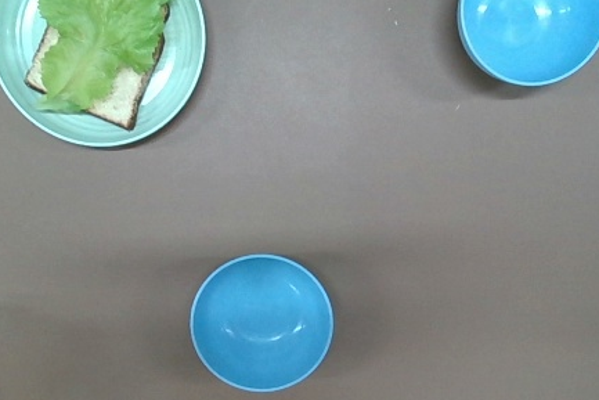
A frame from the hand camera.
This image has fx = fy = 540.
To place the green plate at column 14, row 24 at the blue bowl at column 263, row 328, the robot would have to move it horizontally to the right in the image.
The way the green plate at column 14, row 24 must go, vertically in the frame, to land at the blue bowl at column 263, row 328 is down.
